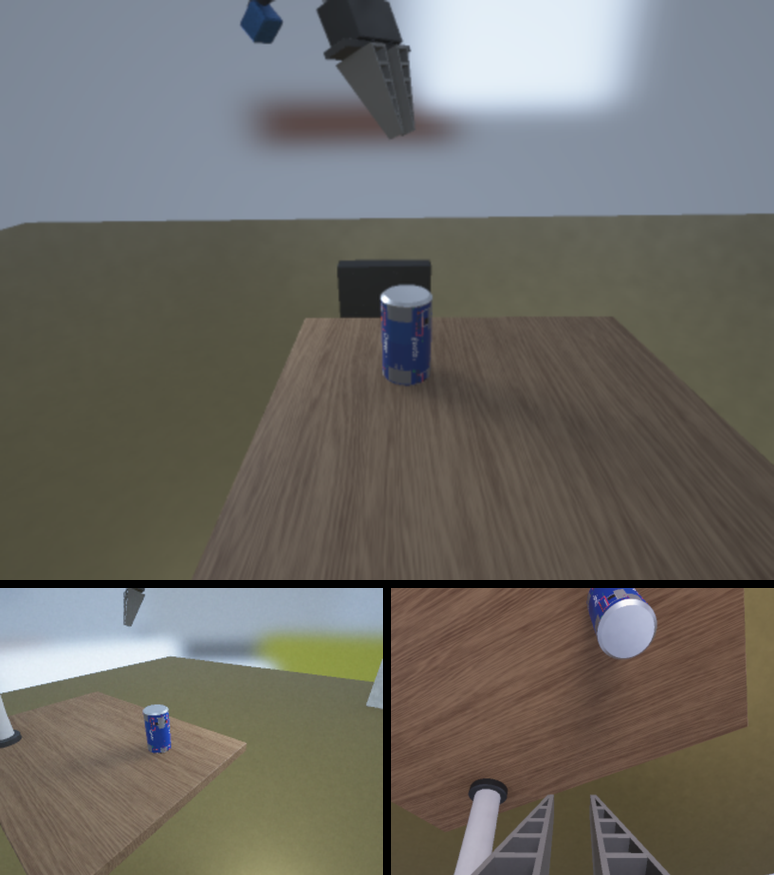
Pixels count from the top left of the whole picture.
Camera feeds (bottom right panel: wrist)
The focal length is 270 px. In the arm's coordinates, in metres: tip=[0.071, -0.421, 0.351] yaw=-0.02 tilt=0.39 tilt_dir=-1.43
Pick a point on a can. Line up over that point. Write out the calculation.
Can: at (621, 617)
Going straight down, the gripper lands at: (559, 621)
Gap right in the picture ≈ 0.063 m
Gap up in the picture ≈ 0.045 m
Picture right, in the arm's axes = (cos(yaw), sin(yaw)) = (cos(-0.02), sin(-0.02)) = (1.000, -0.020)
Picture up, in the arm's axes = (-sin(yaw), cos(yaw)) = (0.020, 1.000)
Move = gap right × picture right + gap up × picture up = 0.063 × (1.000, -0.020) + 0.045 × (0.020, 1.000) = (0.064, 0.044) m
New position = tip + move = (0.071, -0.421) + (0.064, 0.044) = (0.135, -0.377) m
Length of the move = √(0.064² + 0.044²) = 0.078 m
Already lined up (within 0.02 m)? 0.078 ≥ 0.02, so no
